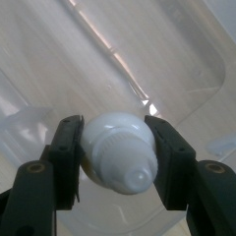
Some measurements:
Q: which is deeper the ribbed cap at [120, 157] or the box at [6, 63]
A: the box
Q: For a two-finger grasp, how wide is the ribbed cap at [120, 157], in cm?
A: 2.2 cm
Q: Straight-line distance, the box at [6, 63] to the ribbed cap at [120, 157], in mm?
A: 176 mm
